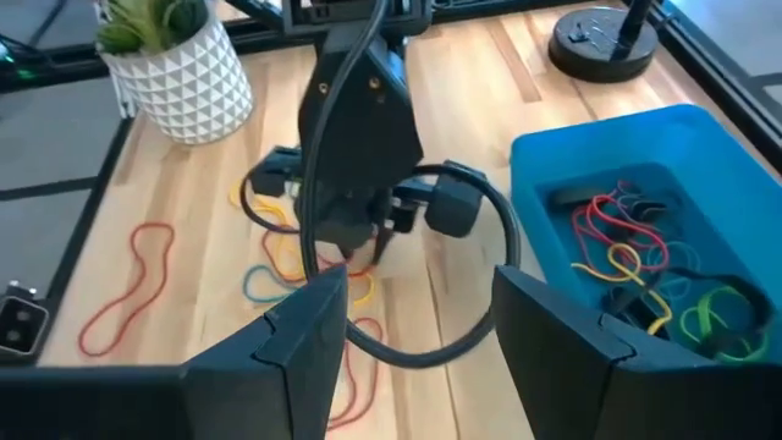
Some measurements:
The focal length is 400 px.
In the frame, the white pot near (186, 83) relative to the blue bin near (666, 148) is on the left.
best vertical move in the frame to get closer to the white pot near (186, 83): up
